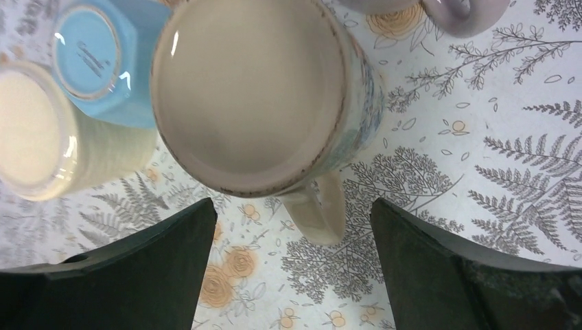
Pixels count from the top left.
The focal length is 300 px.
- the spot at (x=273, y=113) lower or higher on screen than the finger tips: Higher.
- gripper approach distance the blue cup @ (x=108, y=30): 63 millimeters.
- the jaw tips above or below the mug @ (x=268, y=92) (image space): Below.
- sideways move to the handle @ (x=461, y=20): 98 millimeters right.
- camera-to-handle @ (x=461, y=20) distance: 170 millimeters.
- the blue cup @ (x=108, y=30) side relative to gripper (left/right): Left.
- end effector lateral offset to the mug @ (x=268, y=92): 7 millimeters left.
